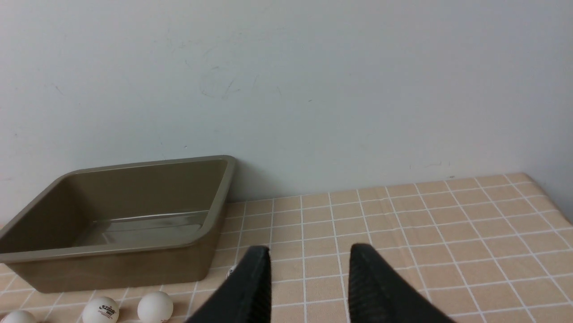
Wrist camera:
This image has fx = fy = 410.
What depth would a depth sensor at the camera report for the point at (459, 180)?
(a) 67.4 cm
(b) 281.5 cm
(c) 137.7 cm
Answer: (a) 67.4 cm
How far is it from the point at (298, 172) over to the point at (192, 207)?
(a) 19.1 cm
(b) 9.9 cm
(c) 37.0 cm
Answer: (a) 19.1 cm
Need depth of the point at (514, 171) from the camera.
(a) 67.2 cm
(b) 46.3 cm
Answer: (a) 67.2 cm
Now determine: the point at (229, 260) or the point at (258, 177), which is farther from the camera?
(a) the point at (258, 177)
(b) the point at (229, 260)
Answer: (a) the point at (258, 177)
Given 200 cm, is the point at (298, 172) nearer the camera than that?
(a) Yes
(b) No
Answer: (a) Yes
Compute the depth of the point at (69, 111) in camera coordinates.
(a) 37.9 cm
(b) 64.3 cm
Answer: (b) 64.3 cm
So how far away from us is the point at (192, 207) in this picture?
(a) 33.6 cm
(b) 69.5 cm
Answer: (b) 69.5 cm
